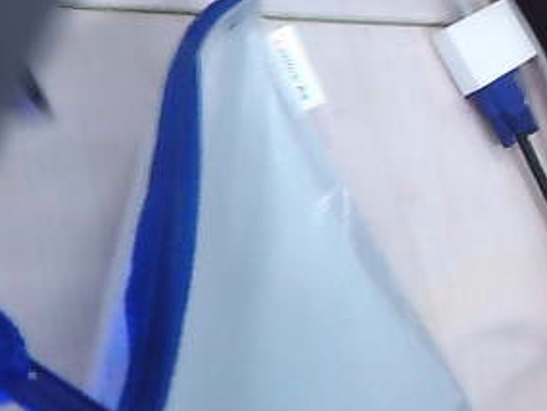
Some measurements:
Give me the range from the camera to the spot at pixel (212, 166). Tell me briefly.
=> Estimated at 15.0 inches.
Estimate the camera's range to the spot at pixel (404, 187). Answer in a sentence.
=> It's roughly 17.8 inches from the lens.
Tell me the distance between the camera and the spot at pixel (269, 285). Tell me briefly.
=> About 15.2 inches.
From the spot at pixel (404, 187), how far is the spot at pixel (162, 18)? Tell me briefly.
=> About 6.0 inches apart.
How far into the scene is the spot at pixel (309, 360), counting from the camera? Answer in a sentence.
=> It's 15.4 inches away.
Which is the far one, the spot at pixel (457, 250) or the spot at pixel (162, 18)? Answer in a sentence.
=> That would be the spot at pixel (457, 250).
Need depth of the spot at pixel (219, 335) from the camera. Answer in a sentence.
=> The camera is 14.4 inches from the spot at pixel (219, 335).
